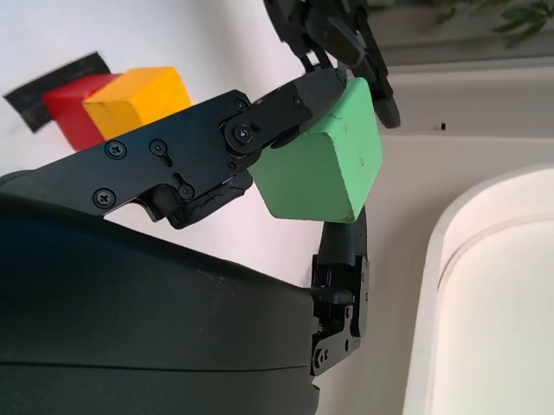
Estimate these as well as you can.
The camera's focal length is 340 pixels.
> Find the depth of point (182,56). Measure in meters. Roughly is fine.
0.37 meters.
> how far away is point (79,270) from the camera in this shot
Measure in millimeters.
51 millimeters.
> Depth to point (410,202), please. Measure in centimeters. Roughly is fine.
91 centimeters.
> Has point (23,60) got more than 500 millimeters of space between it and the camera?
No.
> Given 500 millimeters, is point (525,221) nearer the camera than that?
No.
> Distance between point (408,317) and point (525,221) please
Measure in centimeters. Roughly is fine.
34 centimeters.
